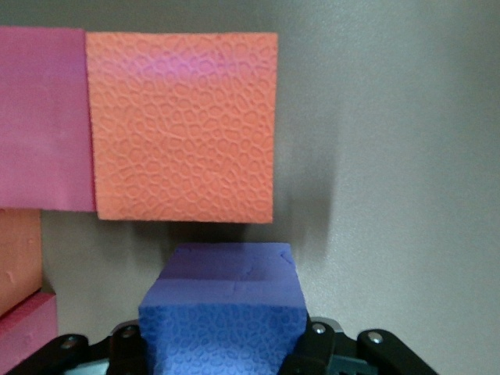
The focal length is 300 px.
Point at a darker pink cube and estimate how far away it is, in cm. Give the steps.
Pixel: (43, 118)
Edges: (48, 29), (48, 208)
Size in pixels = 208 − 29 = 179 px
Actual size ≈ 5.8 cm
Depth = focal length × actual size ÷ size in pixels = 300 × 5.8 ÷ 179 = 9.7 cm
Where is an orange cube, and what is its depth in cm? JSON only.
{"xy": [182, 126], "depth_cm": 9.6}
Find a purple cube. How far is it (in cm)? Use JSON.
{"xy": [223, 312], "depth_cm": 10.4}
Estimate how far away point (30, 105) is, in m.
0.10
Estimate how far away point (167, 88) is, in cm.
9.4
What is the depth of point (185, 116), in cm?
9.5
